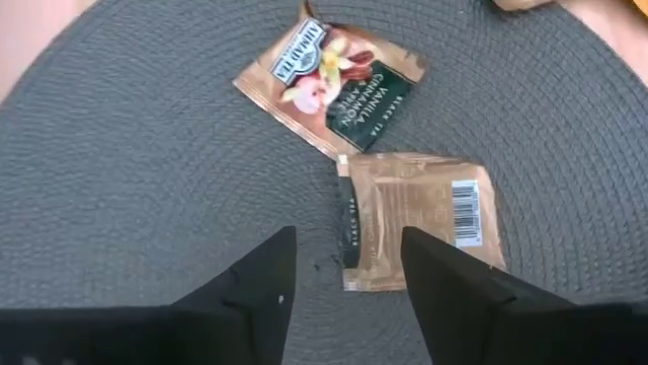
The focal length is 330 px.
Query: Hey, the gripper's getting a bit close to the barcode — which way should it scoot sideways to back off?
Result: left
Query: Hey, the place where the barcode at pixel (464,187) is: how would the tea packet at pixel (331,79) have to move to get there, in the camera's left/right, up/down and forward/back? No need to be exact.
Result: right: 6 centimeters; down: 5 centimeters; back: 2 centimeters
